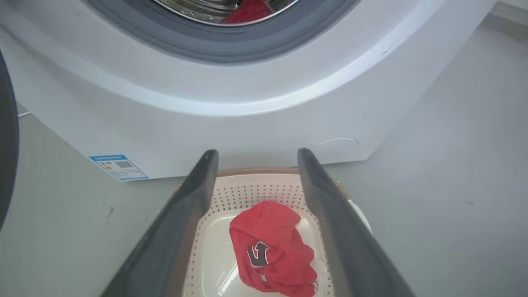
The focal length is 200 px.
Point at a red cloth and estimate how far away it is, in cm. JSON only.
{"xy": [274, 255], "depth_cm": 32.0}
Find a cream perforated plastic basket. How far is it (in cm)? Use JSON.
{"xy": [246, 187], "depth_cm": 38.7}
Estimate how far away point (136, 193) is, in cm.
48.8
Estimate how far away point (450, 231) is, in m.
0.438
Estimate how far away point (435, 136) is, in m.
0.595
